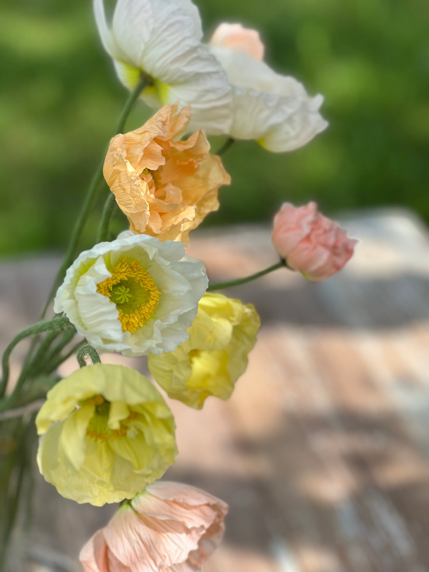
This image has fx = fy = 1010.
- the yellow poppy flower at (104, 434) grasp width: 5.7 cm
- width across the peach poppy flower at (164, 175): 5.7 cm
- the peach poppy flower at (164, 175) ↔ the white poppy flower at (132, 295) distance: 6.7 cm
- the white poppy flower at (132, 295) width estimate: 6.3 cm
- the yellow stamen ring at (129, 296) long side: 3.0 cm
